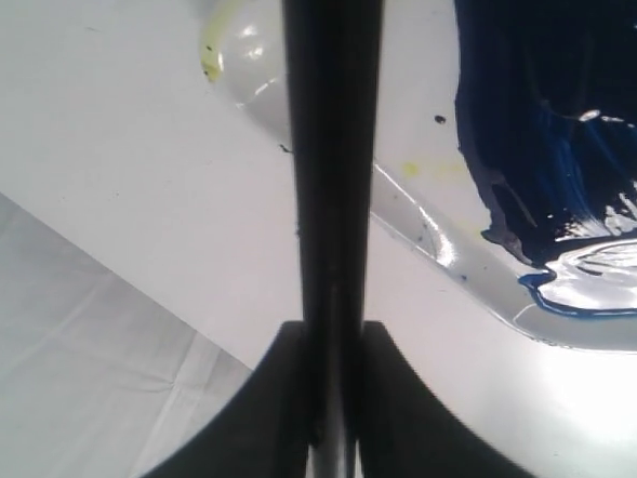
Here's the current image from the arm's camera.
camera range to point (67, 34) (centimeters) = 19
farthest of point (143, 3) and point (402, 237) = point (402, 237)
depth at point (359, 381) (centimeters) = 10
point (129, 242)–point (357, 328) distance (centimeters) = 34
point (263, 215) z-depth (centimeters) = 26
point (357, 328) depth from viewpoint (centimeters) = 10
viewer distance to point (129, 242) (centimeters) = 41
